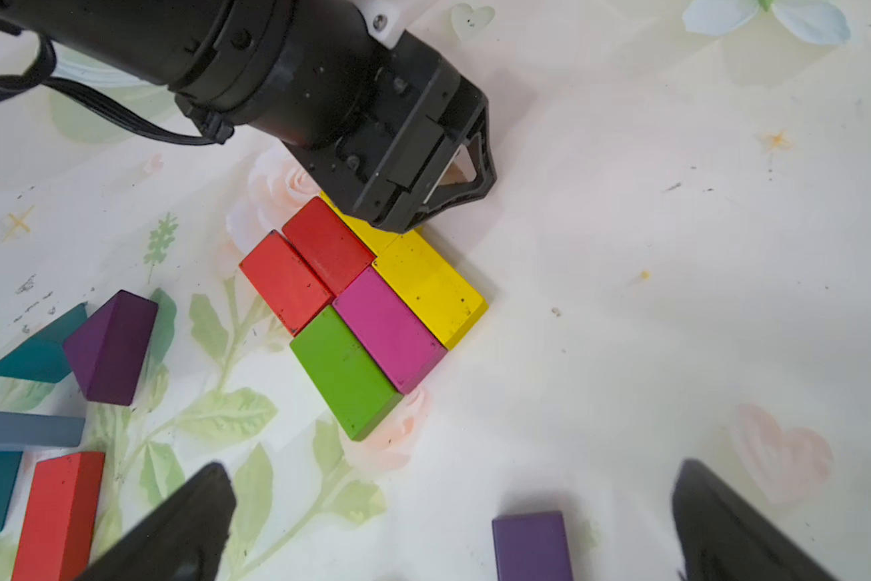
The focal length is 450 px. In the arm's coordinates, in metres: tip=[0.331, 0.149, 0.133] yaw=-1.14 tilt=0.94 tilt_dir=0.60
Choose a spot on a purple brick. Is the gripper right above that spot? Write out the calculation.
Purple brick: at (531, 553)
Where the gripper would land: (515, 470)
Error right in the image ~ 0.007 m
Error up in the image ~ -0.028 m
Image right, in the arm's axes = (cos(yaw), sin(yaw)) = (cos(-1.14), sin(-1.14)) = (0.418, -0.909)
Image up, in the arm's axes = (-sin(yaw), cos(yaw)) = (0.909, 0.418)
Move = error right * image right + error up * image up = 0.007 * (0.418, -0.909) + (-0.028) * (0.909, 0.418) = (-0.023, -0.018) m
New position = tip + move = (0.331, 0.149) + (-0.023, -0.018) = (0.308, 0.131) m
Length of the move = sqrt((-0.023)**2 + (-0.018)**2) = 0.029 m
Lined up (within 0.02 m)? 0.029 >= 0.02, so no
